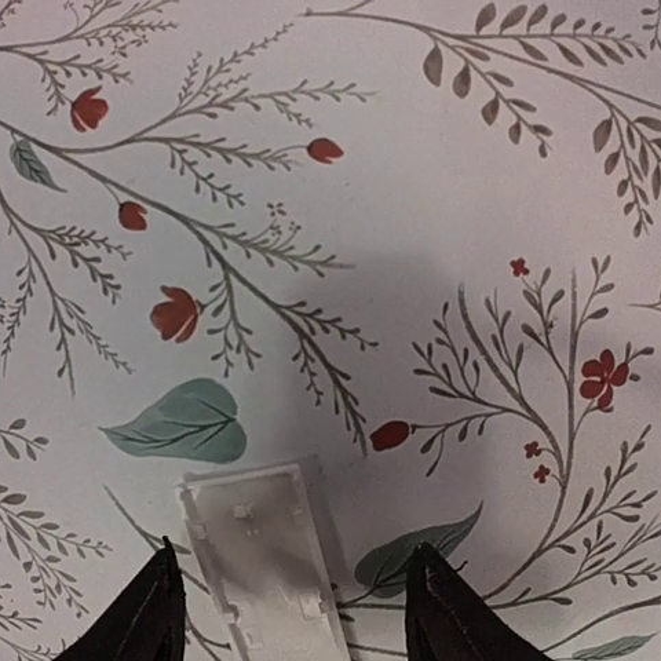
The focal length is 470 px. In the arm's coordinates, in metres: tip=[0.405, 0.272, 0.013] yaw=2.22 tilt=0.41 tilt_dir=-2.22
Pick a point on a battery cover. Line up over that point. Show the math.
Battery cover: at (265, 550)
Spot straight below the gripper: (296, 554)
Error right in the picture ~ -0.007 m
Error up in the picture ~ 0.000 m
Picture right, in the arm's axes = (cos(yaw), sin(yaw)) = (cos(2.22), sin(2.22)) = (-0.605, 0.797)
Picture up, in the arm's axes = (-sin(yaw), cos(yaw)) = (-0.797, -0.605)
Move = error right * picture right + error up * picture up = -0.007 * (-0.605, 0.797) + 0.000 * (-0.797, -0.605) = (0.004, -0.006) m
Goal = tip + move = (0.405, 0.272) + (0.004, -0.006) = (0.409, 0.266) m
Distance to move = sqrt(0.004**2 + (-0.006)**2) = 0.007 m
Lined up already (within 0.02 m)? 0.007 < 0.02, so yes
